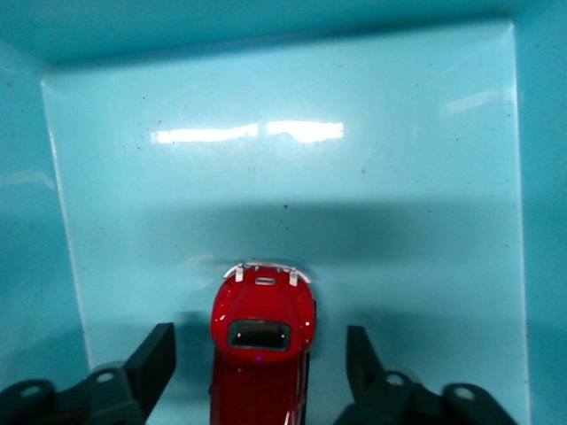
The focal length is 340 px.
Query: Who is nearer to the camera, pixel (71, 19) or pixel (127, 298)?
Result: Pixel (71, 19)
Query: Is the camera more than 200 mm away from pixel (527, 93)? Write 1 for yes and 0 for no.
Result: 0
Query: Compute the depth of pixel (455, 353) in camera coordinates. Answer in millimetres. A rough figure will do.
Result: Roughly 167 mm
